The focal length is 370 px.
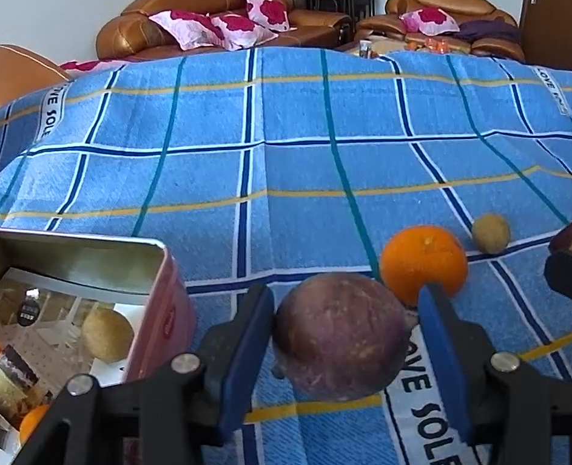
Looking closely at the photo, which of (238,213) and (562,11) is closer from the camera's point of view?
(238,213)

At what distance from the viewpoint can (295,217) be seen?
0.244 meters

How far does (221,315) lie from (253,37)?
7.936ft

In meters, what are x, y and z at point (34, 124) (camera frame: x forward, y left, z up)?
(0.336, 0.289, 0.110)

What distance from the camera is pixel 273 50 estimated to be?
37.1 centimetres

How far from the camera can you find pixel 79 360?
0.165m

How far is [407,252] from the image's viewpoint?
17.7 centimetres

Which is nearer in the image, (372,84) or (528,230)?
(528,230)

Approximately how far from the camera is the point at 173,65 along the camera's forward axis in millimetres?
361

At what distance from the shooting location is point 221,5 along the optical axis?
244.3 centimetres

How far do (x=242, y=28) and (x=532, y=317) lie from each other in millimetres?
2509

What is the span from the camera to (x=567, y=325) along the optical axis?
15.9 cm

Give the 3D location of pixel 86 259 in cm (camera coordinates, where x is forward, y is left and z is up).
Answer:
(18.2, 11.0, -1.7)

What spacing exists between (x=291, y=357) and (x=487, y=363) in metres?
0.058

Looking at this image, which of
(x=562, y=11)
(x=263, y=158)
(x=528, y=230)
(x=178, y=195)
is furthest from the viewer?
(x=562, y=11)

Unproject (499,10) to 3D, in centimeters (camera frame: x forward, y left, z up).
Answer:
(269.2, -202.1, 215.8)

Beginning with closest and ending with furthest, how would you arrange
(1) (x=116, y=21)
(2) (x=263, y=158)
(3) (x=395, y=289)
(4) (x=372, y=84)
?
(3) (x=395, y=289) < (2) (x=263, y=158) < (4) (x=372, y=84) < (1) (x=116, y=21)

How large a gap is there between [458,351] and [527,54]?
427.5 cm

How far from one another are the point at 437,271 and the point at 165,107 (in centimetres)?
29.5

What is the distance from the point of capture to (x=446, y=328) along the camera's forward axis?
3.50 inches

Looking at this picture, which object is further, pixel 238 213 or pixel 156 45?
pixel 156 45

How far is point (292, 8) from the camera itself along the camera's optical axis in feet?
10.062

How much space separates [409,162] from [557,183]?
0.136 m
